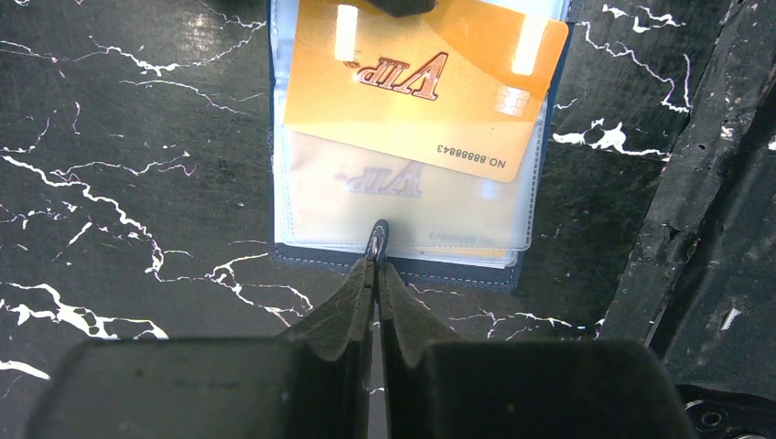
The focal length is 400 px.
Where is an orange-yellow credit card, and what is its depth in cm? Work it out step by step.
Location: (418, 87)
Opposite edges: (295, 43), (542, 104)
Size in the image = sqrt((542 - 295)**2 + (104 - 43)**2) = 254 px
Actual size ~ 8.5 cm
Depth = focal length * actual size / size in the image = 400 * 8.5 / 254 = 13.4 cm
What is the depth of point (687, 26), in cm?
13.2
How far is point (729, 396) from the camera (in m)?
0.18
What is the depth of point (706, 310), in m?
0.17
